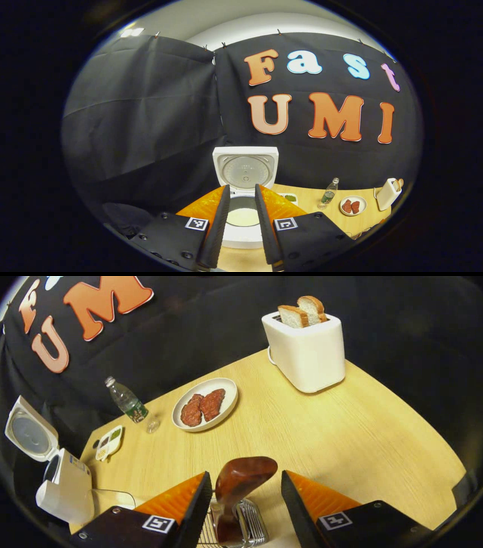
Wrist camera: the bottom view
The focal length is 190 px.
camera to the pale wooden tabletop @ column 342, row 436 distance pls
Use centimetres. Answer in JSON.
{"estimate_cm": 28.1}
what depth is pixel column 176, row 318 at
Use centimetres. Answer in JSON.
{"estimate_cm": 52.7}
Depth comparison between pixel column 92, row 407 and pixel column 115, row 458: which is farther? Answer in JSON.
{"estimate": "pixel column 92, row 407"}
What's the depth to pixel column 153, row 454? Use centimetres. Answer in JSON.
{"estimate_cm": 44.9}
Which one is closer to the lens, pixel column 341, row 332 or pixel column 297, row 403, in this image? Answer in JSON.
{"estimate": "pixel column 341, row 332"}
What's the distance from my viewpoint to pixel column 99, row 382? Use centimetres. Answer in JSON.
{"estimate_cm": 65.1}
